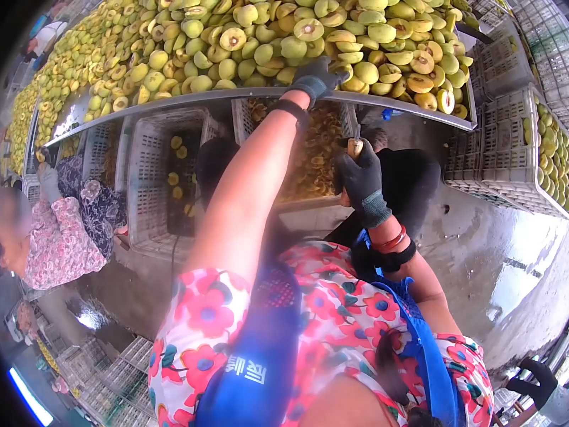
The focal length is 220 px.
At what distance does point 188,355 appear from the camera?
0.478 feet

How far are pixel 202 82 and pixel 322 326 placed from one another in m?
0.553

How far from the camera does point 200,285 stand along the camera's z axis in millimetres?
193

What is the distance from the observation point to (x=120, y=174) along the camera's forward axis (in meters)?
0.766

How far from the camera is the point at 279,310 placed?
232mm

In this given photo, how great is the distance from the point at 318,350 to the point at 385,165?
0.448 m

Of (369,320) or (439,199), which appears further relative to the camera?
(439,199)

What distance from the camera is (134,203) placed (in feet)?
2.492

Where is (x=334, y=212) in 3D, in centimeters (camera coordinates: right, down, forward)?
(20.9, -0.6, 90.5)

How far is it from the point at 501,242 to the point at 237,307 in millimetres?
1324

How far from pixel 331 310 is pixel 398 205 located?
304 mm

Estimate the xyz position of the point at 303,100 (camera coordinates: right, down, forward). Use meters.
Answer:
(0.026, -0.178, 0.311)

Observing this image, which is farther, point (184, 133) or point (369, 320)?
point (184, 133)

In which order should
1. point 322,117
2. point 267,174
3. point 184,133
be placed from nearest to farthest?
point 267,174, point 322,117, point 184,133

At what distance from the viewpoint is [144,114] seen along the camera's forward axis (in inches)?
26.27

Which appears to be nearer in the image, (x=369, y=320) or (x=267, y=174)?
(x=369, y=320)

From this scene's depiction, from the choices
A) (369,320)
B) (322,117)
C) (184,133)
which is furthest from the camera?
(184,133)

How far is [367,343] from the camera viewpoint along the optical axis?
20.7 cm

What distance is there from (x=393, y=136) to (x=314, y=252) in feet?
2.247

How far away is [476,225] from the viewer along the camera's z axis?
2.538ft

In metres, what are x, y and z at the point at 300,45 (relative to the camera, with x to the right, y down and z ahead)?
(0.022, -0.354, 0.361)

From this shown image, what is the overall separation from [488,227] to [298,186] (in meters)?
0.996

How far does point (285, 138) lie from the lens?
0.314 m
